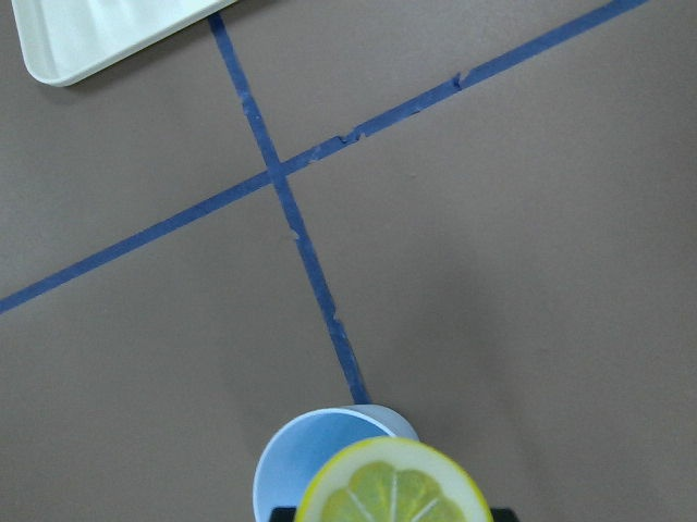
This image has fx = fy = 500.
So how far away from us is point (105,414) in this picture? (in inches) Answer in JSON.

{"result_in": 13.3}

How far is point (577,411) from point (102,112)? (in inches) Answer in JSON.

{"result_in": 14.7}

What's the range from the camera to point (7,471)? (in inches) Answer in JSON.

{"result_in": 13.8}

